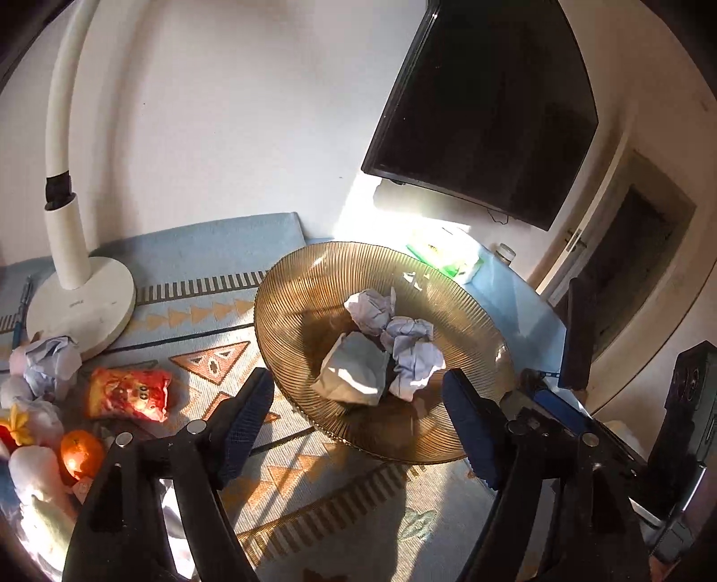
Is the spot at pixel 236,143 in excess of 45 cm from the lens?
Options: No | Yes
No

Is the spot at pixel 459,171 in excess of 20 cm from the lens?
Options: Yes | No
Yes

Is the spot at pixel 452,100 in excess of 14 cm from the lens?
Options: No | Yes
Yes

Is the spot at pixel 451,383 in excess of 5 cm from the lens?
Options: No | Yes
Yes

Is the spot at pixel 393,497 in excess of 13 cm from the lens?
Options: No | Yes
Yes

